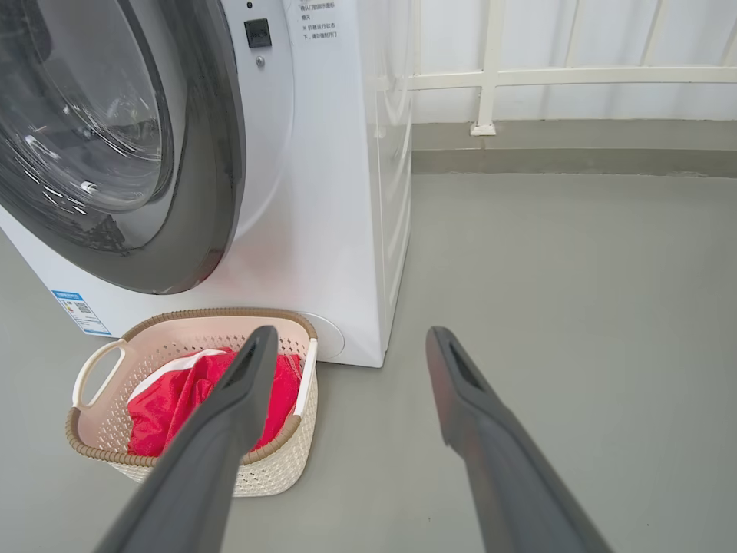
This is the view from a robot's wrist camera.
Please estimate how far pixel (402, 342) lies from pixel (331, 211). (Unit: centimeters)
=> 30.0 cm
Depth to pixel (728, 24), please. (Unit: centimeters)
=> 96.9 cm
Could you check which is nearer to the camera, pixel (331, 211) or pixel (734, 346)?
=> Pixel (331, 211)
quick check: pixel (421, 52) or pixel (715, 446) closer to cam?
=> Pixel (715, 446)
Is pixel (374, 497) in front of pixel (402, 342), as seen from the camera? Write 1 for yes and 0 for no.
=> 1
